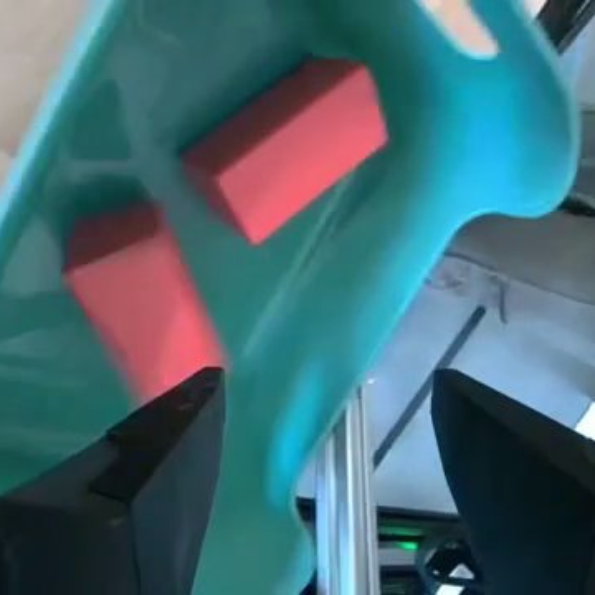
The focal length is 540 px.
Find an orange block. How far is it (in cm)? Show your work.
Location: (261, 166)
Endpoints: (258, 97), (327, 188)
Size in pixels = √((327 − 258)² + (188 − 97)²) = 114 px
Actual size ≈ 3.8 cm
Depth = focal length × actual size / size in pixels = 540 × 3.8 / 114 = 18.0 cm
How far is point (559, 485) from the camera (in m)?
0.067
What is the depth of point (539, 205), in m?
0.174
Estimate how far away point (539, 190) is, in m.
0.172
